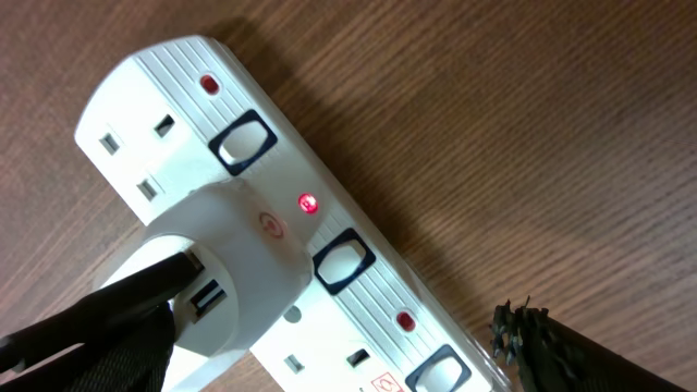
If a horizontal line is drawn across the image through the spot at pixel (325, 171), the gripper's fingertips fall below it.
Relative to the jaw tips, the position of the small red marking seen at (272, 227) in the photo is higher.
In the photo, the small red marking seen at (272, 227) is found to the left of the gripper.
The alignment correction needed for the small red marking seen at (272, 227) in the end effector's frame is 0.021 meters left and 0.021 meters up.
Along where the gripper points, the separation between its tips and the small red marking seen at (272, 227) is 0.016 meters.
